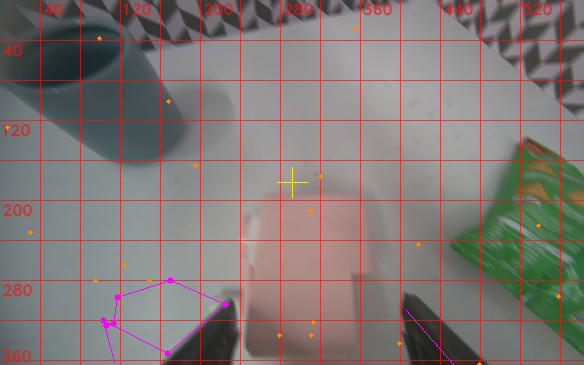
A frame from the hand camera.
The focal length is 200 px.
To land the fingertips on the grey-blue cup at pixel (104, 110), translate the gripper 14.4 cm left, 7.0 cm up and 8.7 cm forward.
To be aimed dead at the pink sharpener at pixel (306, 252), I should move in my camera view up.
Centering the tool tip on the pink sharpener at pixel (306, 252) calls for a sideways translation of 0.3 cm left.
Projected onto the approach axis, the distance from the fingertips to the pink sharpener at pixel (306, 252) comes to 1.9 cm.
